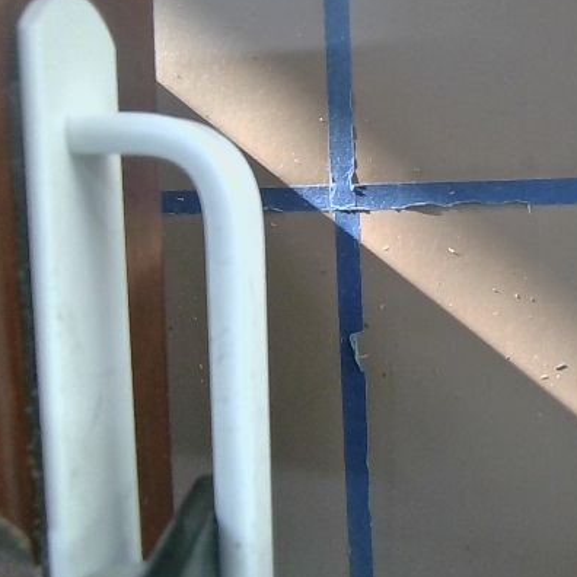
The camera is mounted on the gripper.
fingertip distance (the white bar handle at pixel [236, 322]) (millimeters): 72
